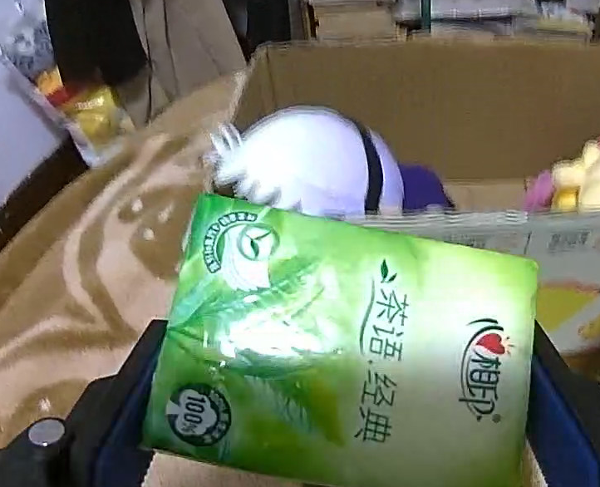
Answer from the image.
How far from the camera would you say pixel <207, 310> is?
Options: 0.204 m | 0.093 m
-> 0.093 m
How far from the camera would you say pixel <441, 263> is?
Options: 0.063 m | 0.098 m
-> 0.098 m
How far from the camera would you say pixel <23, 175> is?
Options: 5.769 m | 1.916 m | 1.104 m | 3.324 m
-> 1.104 m
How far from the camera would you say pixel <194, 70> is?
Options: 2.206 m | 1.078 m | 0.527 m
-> 1.078 m
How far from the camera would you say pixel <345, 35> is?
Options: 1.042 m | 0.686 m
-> 1.042 m
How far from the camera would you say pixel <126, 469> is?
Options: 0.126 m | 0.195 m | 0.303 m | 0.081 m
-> 0.081 m
